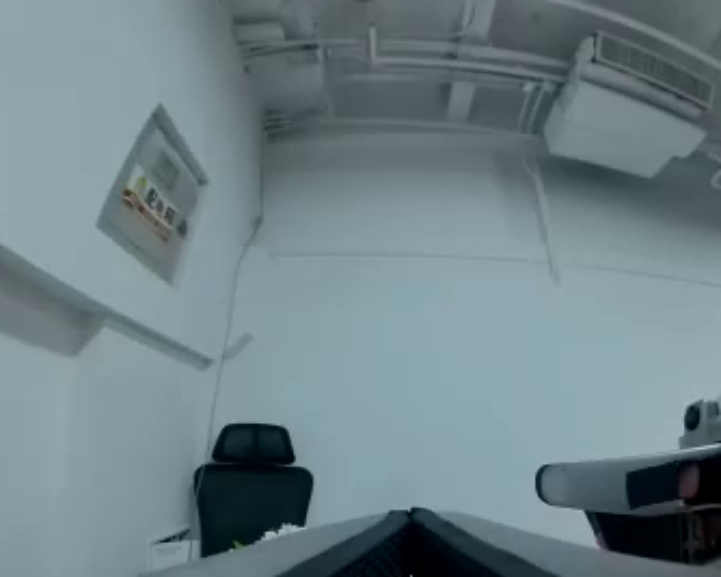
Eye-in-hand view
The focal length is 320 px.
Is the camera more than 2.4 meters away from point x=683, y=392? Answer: nope
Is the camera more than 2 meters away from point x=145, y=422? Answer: nope
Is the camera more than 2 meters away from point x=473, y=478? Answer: nope
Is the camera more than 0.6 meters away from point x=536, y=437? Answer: yep
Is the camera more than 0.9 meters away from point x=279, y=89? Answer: yep
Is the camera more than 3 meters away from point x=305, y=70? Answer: nope
